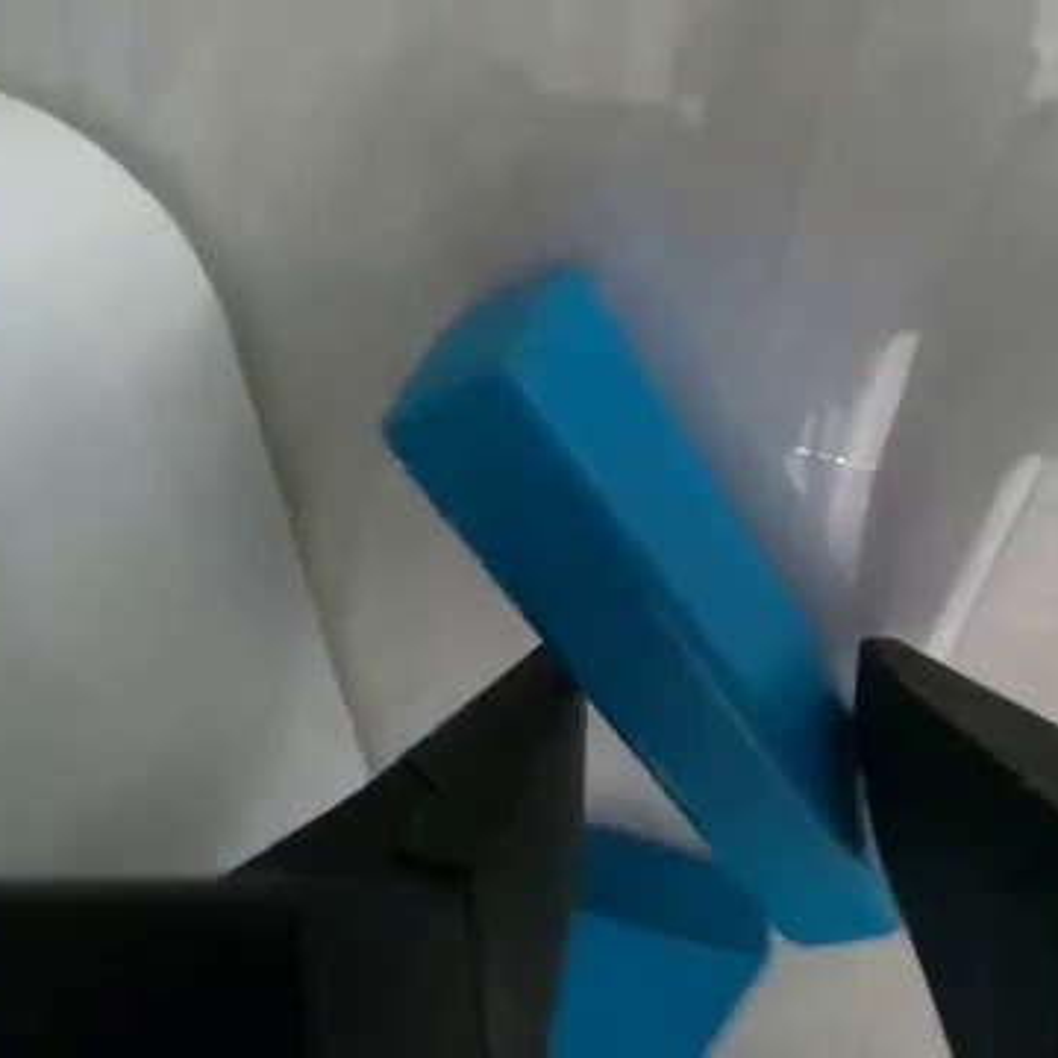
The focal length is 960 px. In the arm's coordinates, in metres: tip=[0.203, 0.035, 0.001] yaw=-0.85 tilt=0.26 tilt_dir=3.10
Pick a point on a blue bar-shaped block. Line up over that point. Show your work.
Blue bar-shaped block: at (633, 545)
Spot straight below the gripper: (711, 695)
Gap right in the image ~ -0.007 m
Gap up in the image ~ 0.027 m
Image right, in the arm's axes = (cos(yaw), sin(yaw)) = (cos(-0.85), sin(-0.85)) = (0.660, -0.751)
Image up, in the arm's axes = (-sin(yaw), cos(yaw)) = (0.751, 0.660)
Move = gap right * image right + gap up * image up = -0.007 * (0.660, -0.751) + 0.027 * (0.751, 0.660) = (0.016, 0.023) m
Goal = tip + move = (0.203, 0.035) + (0.016, 0.023) = (0.219, 0.058) m
Distance to move = sqrt(0.016**2 + 0.023**2) = 0.028 m
Lined up already (within 0.02 m)? 0.028 >= 0.02, so no
